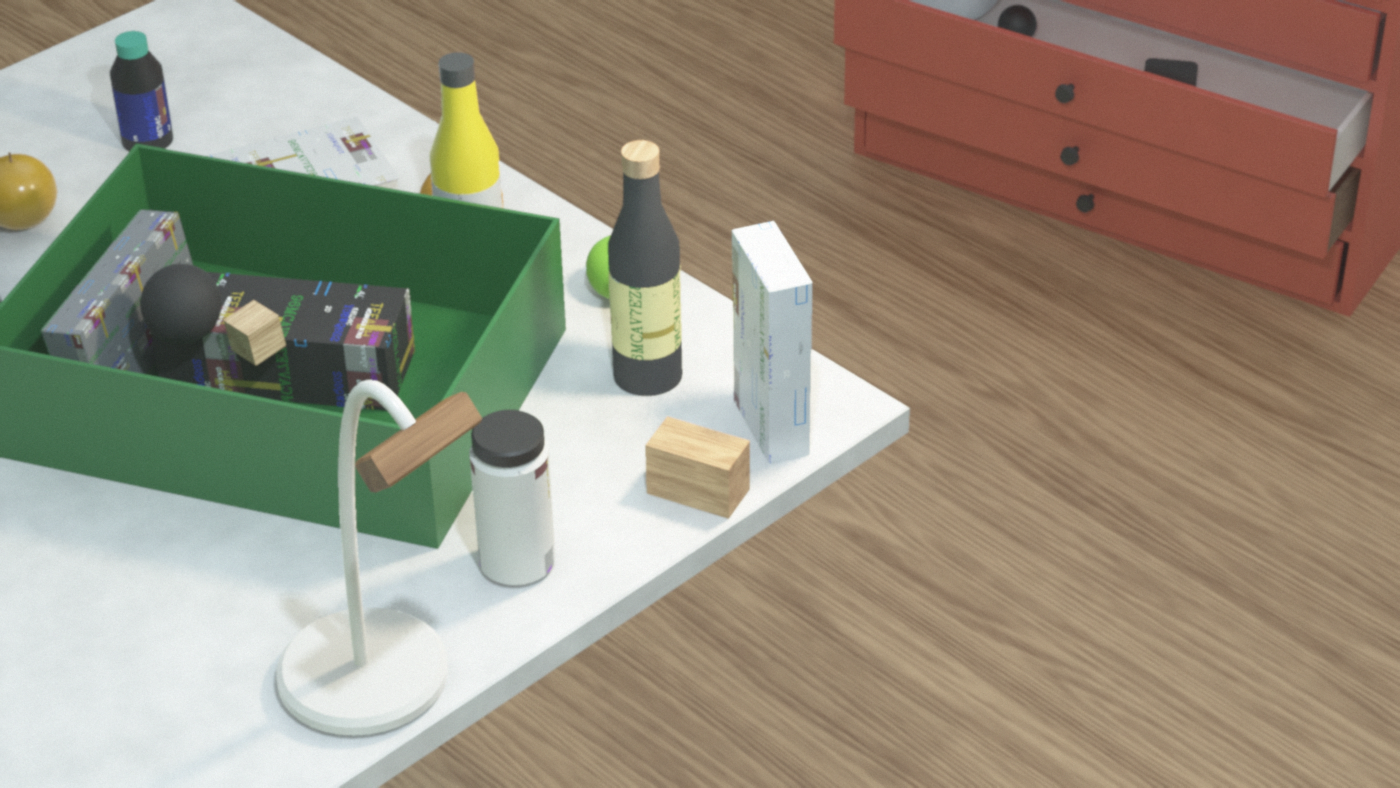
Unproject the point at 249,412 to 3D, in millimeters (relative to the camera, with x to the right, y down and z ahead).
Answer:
(-355, 15, 2175)

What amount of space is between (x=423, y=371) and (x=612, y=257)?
21.6 cm

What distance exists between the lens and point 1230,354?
386.2 cm

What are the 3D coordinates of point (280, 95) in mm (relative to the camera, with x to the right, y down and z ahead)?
(-415, -295, 2727)

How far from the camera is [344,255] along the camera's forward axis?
244.7 centimetres

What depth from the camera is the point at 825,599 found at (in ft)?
11.44

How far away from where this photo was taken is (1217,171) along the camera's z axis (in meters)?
3.81

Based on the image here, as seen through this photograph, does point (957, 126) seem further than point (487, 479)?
Yes

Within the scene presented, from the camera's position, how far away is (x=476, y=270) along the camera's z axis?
241.0 centimetres

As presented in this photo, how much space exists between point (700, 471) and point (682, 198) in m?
2.00

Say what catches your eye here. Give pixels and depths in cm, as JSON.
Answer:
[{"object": "bottle", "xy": [644, 282], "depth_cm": 227.5}, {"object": "block", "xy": [697, 467], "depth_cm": 220.7}]

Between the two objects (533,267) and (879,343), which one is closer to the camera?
(533,267)

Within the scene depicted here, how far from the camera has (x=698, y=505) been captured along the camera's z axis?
223.3cm

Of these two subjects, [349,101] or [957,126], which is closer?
[349,101]

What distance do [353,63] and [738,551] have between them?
1339 millimetres

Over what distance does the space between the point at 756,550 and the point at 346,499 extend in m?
1.63

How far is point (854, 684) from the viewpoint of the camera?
3368 millimetres

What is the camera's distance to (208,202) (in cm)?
245.9
